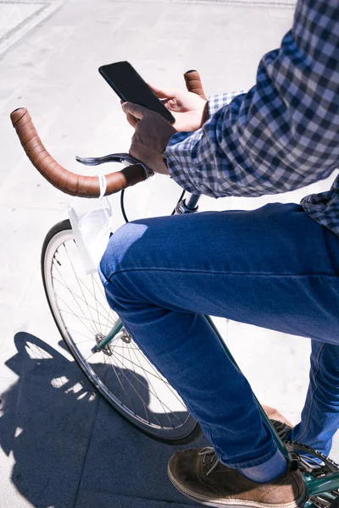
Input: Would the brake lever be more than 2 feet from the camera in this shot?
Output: yes
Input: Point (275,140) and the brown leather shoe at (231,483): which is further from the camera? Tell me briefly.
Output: My answer is the brown leather shoe at (231,483).
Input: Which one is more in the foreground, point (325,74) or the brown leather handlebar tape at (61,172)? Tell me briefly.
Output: It looks like point (325,74) is nearer.
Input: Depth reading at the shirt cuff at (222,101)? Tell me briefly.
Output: The shirt cuff at (222,101) sits about 4.7 feet away.
